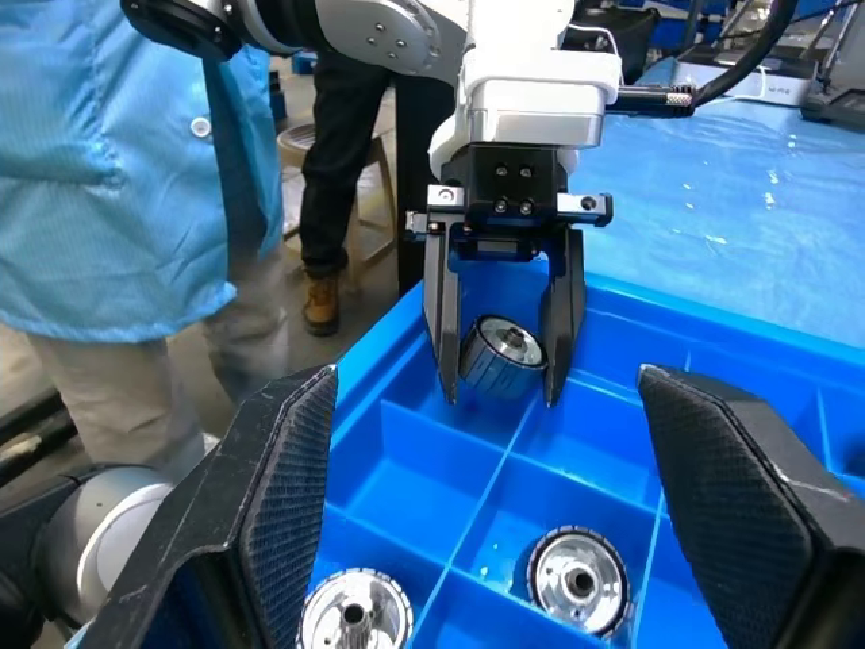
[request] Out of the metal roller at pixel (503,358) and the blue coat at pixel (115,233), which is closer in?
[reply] metal roller
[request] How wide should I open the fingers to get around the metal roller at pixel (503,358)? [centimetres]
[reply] 3.5
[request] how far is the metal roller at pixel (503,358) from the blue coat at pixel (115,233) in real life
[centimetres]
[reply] 40.6
